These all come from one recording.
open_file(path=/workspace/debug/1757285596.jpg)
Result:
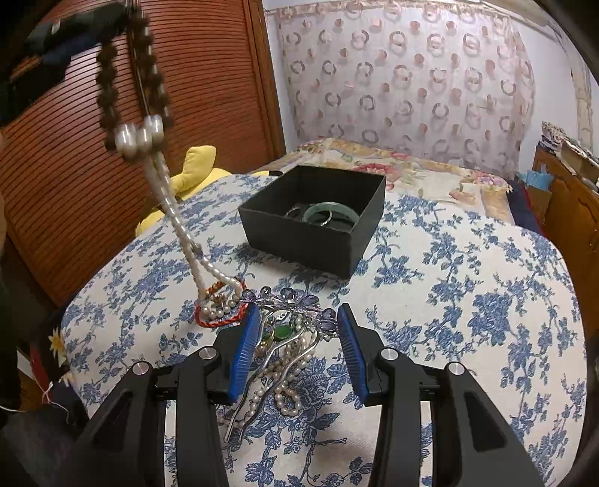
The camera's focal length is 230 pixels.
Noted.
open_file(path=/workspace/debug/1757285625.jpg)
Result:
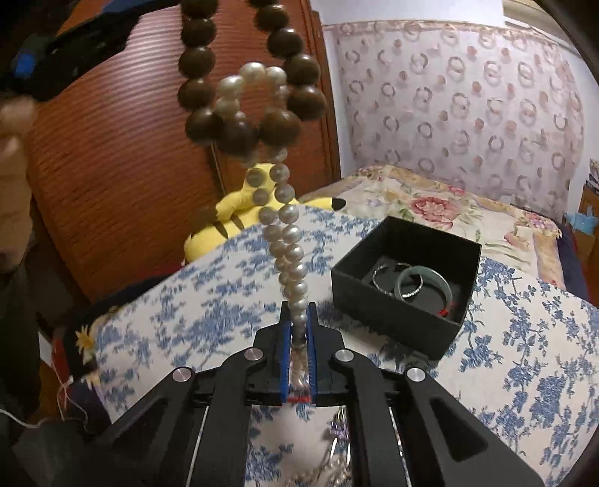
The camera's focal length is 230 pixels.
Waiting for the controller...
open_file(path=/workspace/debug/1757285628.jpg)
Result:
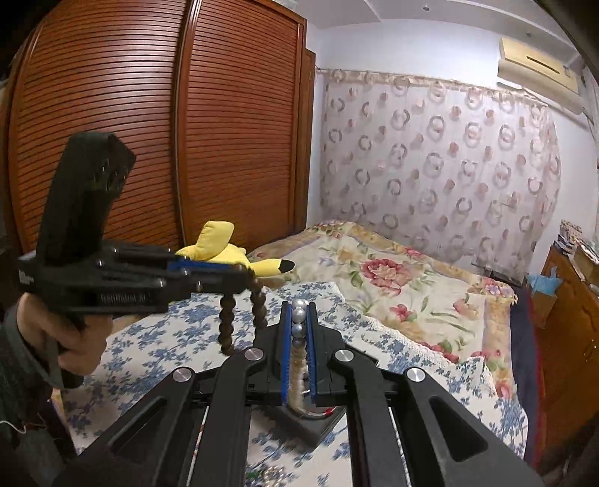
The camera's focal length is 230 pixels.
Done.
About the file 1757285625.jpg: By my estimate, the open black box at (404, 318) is 17.2 centimeters from the camera.
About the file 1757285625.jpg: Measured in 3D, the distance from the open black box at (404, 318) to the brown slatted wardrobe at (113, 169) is 86.0 centimeters.
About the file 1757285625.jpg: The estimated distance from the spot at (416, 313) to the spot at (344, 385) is 11.9 centimeters.
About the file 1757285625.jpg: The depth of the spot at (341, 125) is 199.3 centimeters.
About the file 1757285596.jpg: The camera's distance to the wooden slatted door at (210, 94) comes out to 83.0 centimeters.
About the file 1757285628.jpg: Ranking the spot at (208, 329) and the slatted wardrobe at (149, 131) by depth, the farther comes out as the slatted wardrobe at (149, 131).
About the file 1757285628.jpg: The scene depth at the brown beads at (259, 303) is 21.0 centimeters.
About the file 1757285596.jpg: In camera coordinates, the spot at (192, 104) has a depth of 77.1 centimeters.
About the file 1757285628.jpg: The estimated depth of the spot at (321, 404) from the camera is 6.7 centimeters.
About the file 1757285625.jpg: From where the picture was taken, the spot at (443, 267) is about 23.9 centimeters away.
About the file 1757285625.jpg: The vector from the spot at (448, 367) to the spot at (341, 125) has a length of 229.9 centimeters.
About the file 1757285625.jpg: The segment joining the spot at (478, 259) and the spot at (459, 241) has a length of 4.1 centimeters.
